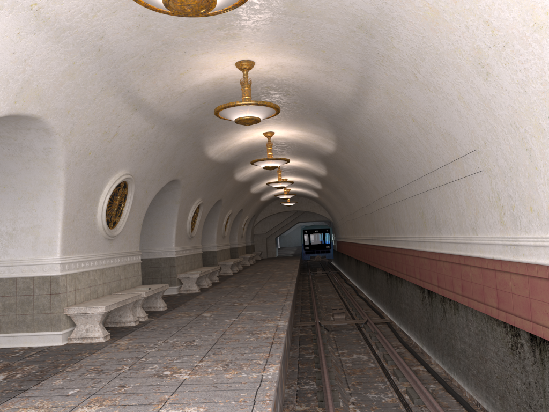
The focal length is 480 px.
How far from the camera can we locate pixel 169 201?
1242 cm

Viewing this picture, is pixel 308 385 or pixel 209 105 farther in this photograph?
pixel 209 105

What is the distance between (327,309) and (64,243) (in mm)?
10694

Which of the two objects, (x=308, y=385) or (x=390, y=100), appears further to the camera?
(x=308, y=385)

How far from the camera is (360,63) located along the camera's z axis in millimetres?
6192

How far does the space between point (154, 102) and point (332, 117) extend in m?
3.60

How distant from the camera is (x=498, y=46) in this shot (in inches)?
150

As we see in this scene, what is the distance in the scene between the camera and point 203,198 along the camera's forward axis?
48.5ft

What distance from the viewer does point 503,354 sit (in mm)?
5507

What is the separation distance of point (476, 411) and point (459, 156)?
10.8 feet

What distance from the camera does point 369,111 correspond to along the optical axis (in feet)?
25.4

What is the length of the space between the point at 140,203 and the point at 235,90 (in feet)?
10.2

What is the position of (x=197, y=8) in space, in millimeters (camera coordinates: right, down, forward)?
(-573, -1467, 3540)

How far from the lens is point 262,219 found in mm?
31618

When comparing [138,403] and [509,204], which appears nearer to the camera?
[138,403]

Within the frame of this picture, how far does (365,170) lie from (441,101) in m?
6.19

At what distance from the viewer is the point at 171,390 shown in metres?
4.32

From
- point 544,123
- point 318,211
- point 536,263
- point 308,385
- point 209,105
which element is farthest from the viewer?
point 318,211

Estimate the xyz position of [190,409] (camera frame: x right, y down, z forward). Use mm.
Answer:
(-677, 1630, 3810)

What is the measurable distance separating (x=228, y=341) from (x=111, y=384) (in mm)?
1951

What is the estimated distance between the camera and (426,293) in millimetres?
8899

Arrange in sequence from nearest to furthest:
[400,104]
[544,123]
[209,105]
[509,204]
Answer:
[544,123] < [509,204] < [400,104] < [209,105]

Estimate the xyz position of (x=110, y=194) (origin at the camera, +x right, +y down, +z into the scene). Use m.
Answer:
(-2.73, -0.19, 7.92)
